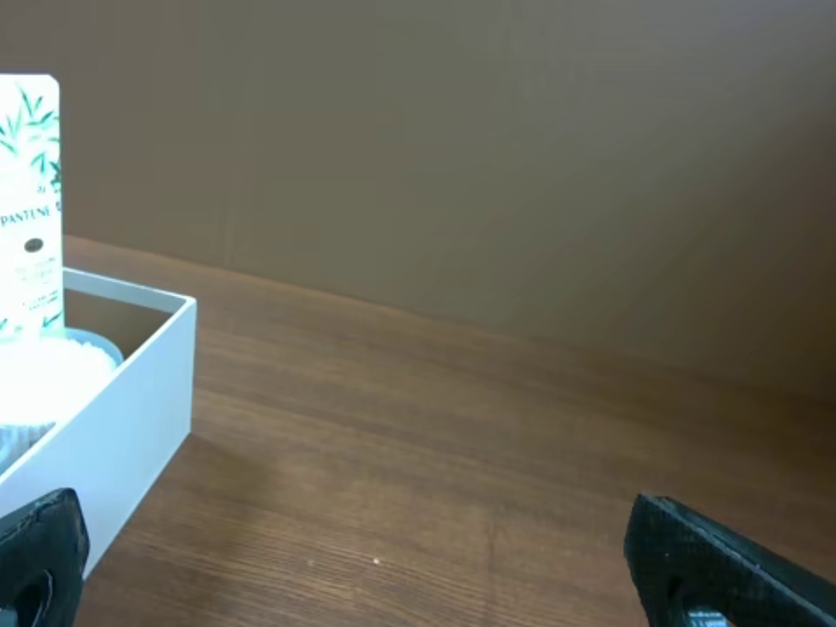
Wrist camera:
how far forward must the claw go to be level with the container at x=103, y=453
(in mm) 139 millimetres.
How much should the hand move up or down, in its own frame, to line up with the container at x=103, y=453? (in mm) Down by 99 millimetres.
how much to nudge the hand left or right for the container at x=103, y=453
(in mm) Left by 126 millimetres.
